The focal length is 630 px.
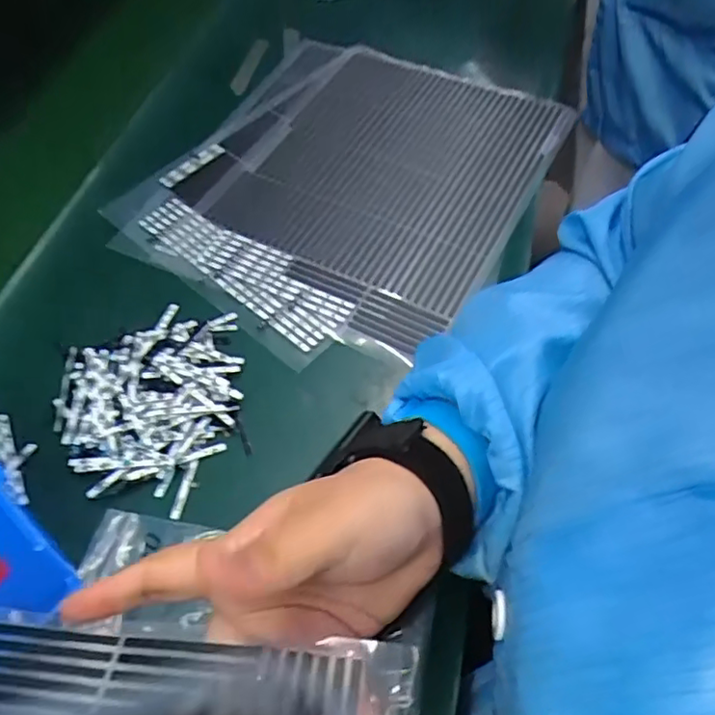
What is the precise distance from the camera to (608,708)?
0.617 ft

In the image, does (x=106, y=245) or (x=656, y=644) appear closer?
(x=656, y=644)

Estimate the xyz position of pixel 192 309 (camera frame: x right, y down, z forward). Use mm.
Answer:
(-114, -33, 432)

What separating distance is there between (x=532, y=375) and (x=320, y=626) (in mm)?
152

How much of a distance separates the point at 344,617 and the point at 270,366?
7.26 inches

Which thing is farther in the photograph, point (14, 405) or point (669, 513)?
point (14, 405)

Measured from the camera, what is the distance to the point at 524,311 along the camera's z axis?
1.121 ft

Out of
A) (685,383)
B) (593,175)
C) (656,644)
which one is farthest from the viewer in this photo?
(593,175)

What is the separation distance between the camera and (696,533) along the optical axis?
0.192 m

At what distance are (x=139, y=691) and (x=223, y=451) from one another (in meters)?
0.155

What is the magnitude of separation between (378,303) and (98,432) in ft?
0.657

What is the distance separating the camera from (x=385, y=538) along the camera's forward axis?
24.4 cm

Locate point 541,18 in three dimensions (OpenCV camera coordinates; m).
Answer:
(0.216, -0.398, 0.735)

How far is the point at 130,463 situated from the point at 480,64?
1.880 feet

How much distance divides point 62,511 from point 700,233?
354 mm

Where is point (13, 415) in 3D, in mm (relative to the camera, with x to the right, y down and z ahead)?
(-220, 37, 401)

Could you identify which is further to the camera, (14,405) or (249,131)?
(249,131)

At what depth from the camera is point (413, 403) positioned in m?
0.317

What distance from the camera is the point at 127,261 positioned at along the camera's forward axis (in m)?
0.466

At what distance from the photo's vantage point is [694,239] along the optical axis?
9.41 inches

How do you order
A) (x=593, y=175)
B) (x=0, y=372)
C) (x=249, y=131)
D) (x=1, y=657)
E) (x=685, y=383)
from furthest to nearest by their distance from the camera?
(x=593, y=175) > (x=249, y=131) > (x=0, y=372) > (x=1, y=657) > (x=685, y=383)

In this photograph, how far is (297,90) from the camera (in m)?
0.614

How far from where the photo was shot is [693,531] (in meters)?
0.192
